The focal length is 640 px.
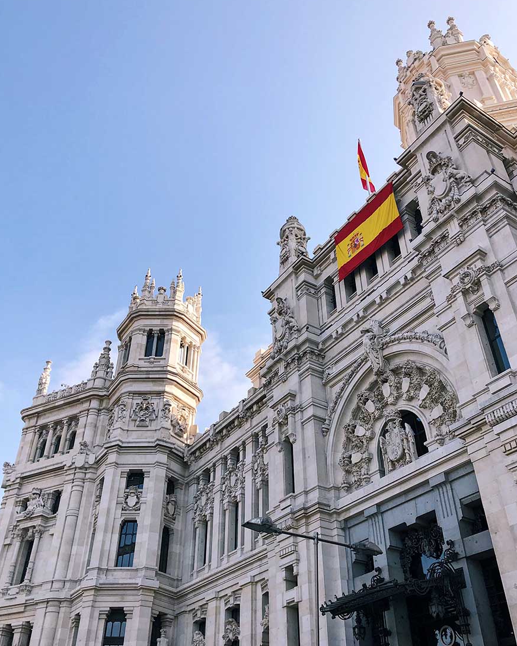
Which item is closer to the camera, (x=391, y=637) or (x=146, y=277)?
(x=391, y=637)

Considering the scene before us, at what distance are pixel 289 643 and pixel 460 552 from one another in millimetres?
8722

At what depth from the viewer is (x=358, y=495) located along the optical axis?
1039 inches

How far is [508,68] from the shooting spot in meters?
49.4

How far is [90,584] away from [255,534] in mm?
10467

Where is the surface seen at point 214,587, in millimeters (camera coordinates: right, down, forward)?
(-2417, 14653, 35306)

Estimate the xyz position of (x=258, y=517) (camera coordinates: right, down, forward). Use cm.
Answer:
(-2, 1061, 3478)

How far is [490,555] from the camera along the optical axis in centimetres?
2052

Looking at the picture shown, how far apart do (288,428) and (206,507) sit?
41.0 feet

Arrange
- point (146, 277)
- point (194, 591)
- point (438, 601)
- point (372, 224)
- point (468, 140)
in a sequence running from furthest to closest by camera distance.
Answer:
point (146, 277) → point (194, 591) → point (372, 224) → point (468, 140) → point (438, 601)

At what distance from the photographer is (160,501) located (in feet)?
133

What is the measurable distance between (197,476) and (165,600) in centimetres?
804

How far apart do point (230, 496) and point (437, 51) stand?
3651 cm

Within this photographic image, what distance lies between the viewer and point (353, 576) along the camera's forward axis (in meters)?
25.6

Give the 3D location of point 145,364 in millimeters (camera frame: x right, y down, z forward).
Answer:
(-8414, 3072, 47472)

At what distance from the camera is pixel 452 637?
20.9m

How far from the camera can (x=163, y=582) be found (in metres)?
38.3

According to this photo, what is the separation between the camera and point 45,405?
51287 millimetres

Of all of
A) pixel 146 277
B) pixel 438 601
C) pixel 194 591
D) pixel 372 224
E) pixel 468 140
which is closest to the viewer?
pixel 438 601

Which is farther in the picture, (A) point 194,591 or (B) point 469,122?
(A) point 194,591

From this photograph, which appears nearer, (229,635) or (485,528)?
(485,528)

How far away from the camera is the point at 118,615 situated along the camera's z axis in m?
36.8

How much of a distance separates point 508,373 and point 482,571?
21.7 feet
